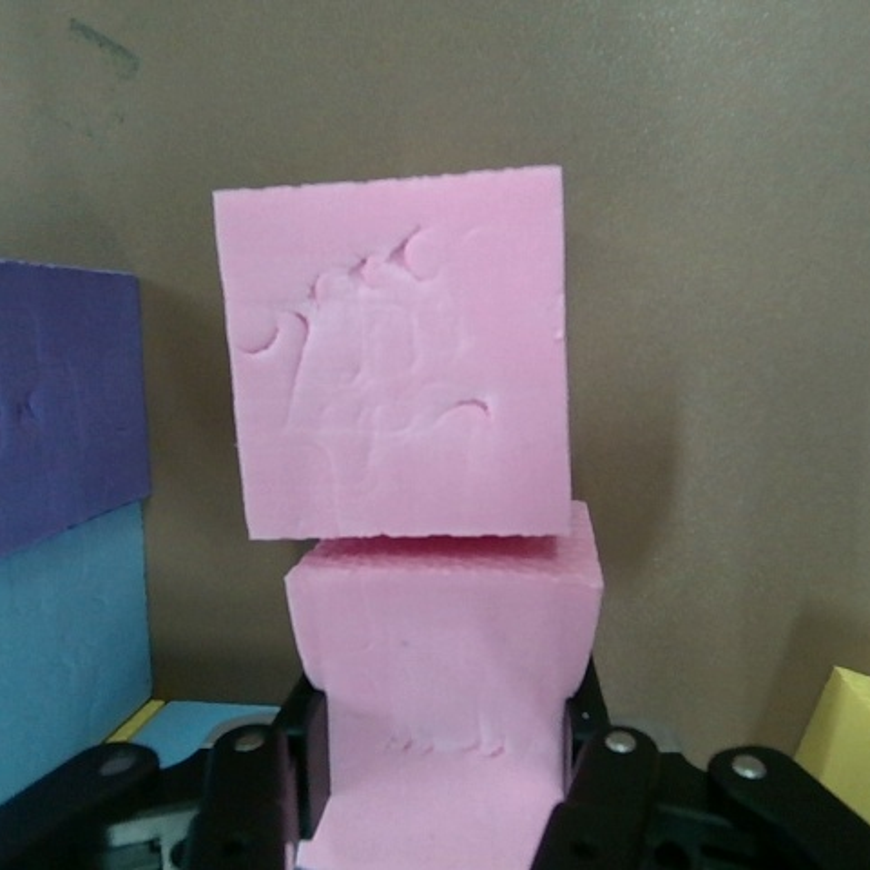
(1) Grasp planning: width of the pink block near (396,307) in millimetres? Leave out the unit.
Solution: 55
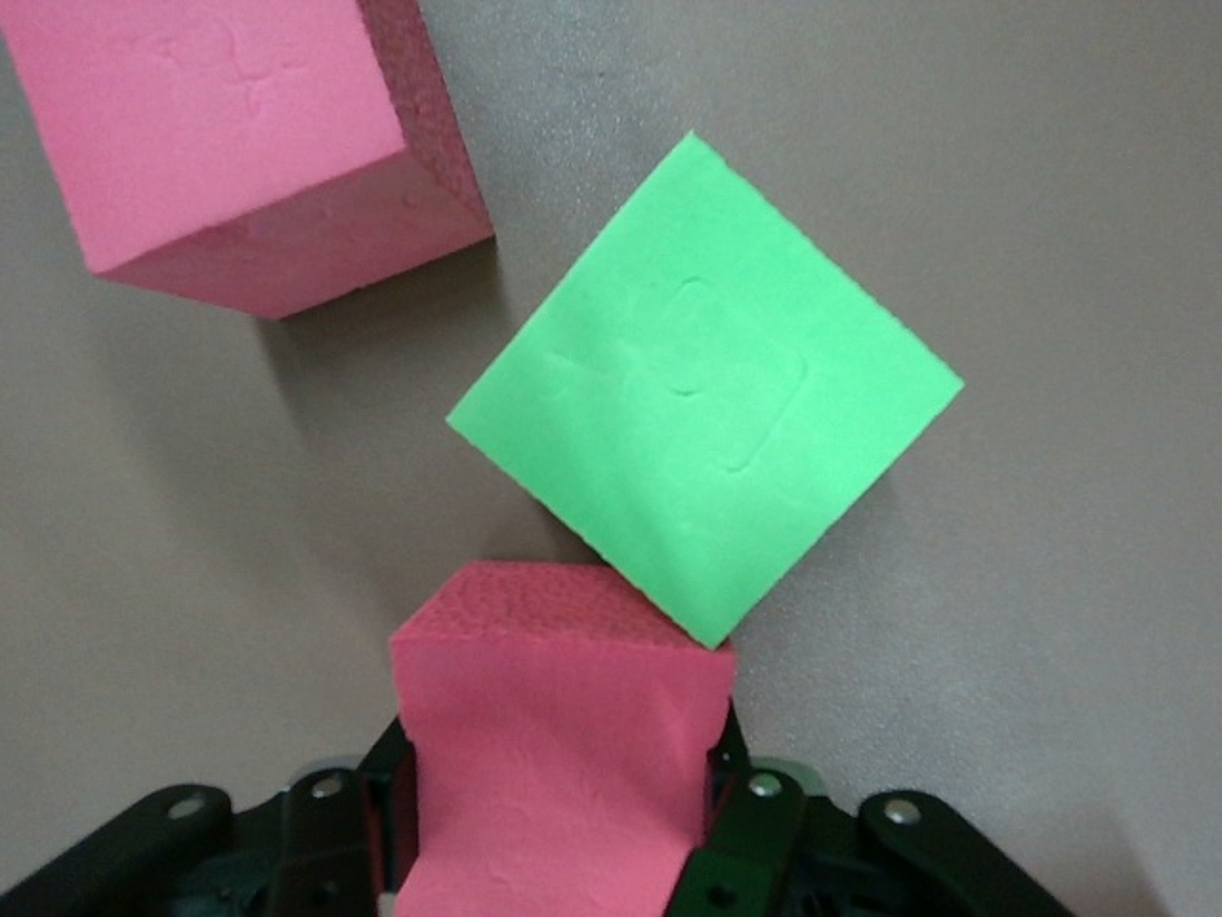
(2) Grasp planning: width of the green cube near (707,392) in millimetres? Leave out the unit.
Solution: 59
